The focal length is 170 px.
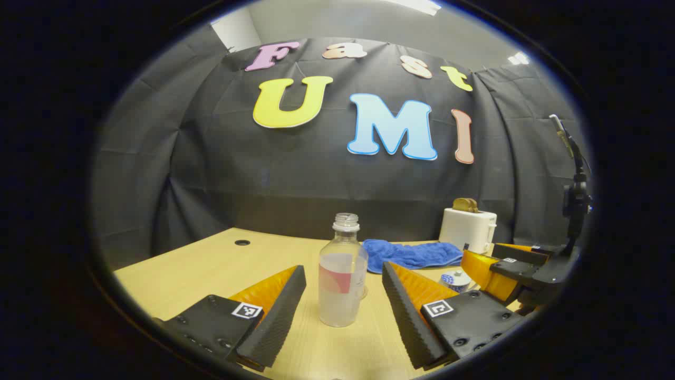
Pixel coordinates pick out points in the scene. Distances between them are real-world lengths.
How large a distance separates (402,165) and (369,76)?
1.696ft

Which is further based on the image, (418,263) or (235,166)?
(235,166)

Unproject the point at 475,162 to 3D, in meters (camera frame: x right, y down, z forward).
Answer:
(0.682, -0.168, 0.622)

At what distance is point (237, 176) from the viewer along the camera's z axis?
1.952 ft

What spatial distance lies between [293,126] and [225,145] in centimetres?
32.6

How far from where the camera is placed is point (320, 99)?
602 millimetres

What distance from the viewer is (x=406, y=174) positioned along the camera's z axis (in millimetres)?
610

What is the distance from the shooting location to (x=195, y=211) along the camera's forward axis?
58.8 cm

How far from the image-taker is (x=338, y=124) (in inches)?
23.80

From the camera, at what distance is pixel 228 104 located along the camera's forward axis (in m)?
0.59

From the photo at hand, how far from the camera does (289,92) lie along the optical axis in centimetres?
60.1

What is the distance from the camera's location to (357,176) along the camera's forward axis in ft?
1.99

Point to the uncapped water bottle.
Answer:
(341, 277)

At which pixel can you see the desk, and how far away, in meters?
[211,263], 0.323 meters

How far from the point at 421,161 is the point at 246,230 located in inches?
32.13

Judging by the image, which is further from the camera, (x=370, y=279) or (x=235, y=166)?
(x=235, y=166)

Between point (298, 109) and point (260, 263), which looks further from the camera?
point (298, 109)

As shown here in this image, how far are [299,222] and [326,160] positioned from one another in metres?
0.29

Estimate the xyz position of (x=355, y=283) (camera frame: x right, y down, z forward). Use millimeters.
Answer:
(20, 120, 170)
